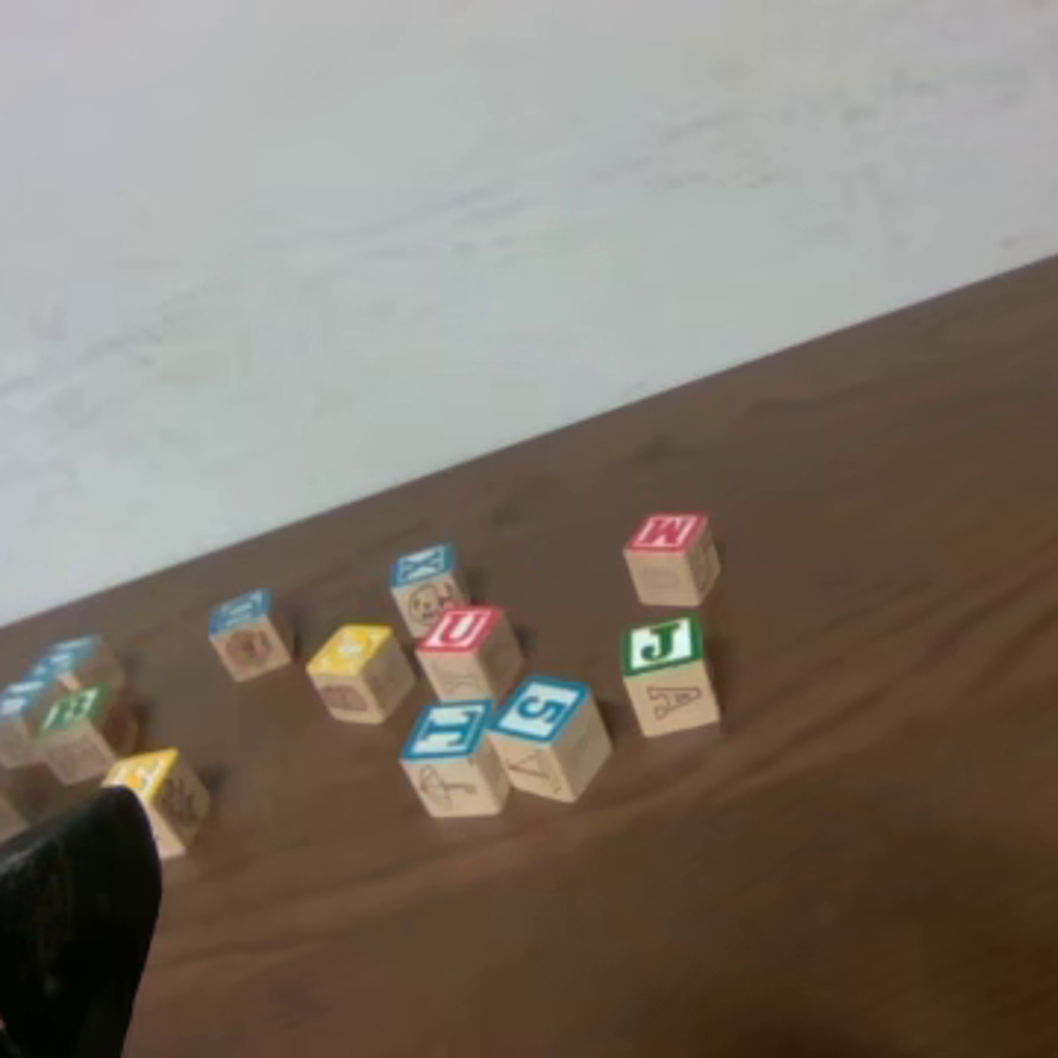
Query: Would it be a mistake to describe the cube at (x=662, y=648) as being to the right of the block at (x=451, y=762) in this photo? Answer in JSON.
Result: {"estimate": "no"}
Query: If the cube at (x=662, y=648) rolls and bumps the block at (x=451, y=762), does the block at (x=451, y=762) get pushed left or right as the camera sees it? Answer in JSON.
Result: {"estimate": "left"}
